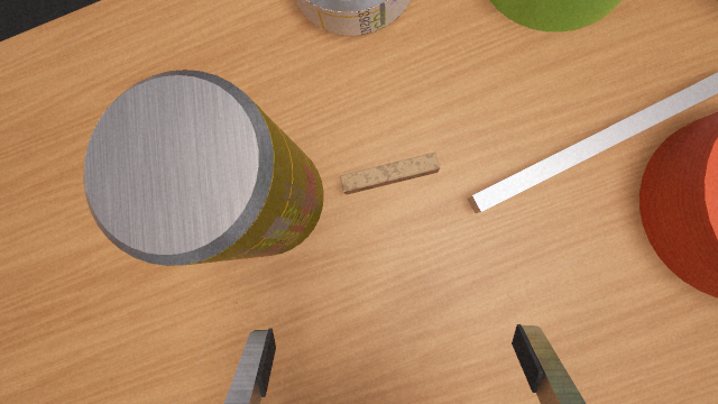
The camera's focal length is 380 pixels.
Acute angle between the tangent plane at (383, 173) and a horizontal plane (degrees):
0
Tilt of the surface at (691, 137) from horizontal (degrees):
90
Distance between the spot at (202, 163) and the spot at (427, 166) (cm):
13.1
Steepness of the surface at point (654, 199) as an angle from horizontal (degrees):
90
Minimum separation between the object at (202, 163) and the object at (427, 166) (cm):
1.3
